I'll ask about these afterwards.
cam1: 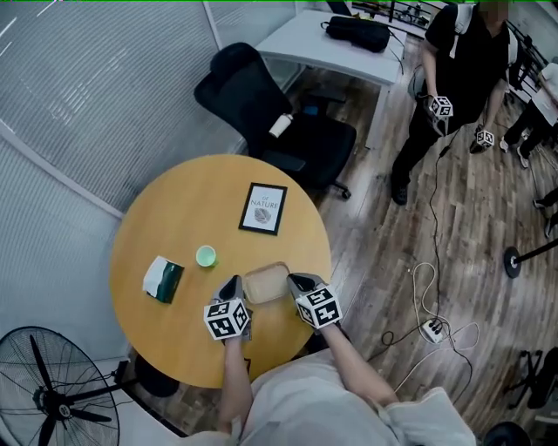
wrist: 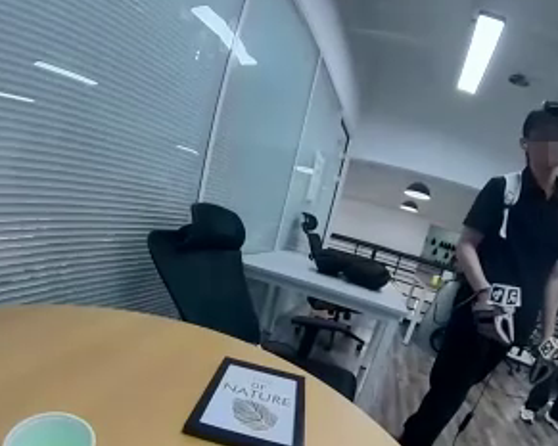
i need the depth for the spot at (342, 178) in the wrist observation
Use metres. 4.34 meters
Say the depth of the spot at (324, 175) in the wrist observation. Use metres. 3.49 meters
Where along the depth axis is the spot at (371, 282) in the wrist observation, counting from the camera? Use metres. 1.66 meters
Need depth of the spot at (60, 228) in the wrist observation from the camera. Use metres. 0.71 meters
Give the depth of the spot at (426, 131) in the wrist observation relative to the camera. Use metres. 3.97 meters
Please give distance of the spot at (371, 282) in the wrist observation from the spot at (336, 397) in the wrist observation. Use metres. 1.31 meters
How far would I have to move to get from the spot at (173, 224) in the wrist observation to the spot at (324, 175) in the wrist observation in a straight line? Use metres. 2.56 meters
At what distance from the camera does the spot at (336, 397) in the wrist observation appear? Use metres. 0.43 meters
